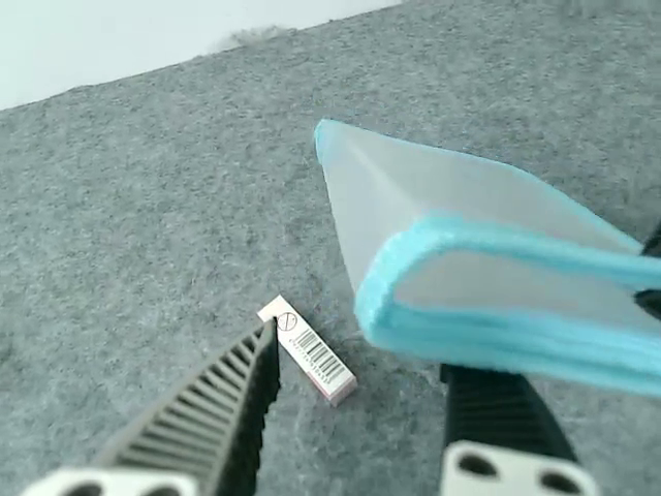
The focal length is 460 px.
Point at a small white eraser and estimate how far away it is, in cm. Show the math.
Location: (308, 350)
Edges: (268, 304), (347, 395)
Size in pixels = sqrt((347 - 268)**2 + (395 - 304)**2) = 121 px
Physical size ~ 6.4 cm
Distance = focal length * physical size / size in pixels = 460 * 6.4 / 121 = 24.3 cm
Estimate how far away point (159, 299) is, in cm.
27.7
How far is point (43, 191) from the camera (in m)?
0.345
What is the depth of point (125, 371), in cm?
25.3
